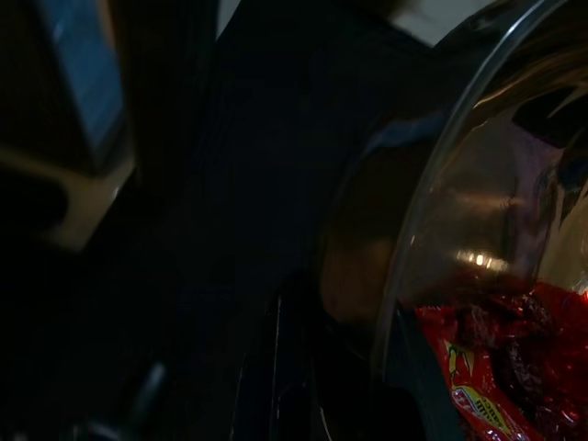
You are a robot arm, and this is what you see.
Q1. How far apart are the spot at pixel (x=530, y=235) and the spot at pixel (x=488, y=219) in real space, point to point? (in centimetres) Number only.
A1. 2.4

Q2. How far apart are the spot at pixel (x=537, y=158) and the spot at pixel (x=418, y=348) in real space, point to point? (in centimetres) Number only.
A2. 11.6

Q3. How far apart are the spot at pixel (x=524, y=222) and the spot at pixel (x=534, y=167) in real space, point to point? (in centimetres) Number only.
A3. 2.6

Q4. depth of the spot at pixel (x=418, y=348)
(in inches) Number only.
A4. 2.8

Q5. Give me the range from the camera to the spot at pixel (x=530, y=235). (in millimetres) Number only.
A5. 162

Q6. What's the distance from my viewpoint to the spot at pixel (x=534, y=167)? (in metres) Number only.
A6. 0.150

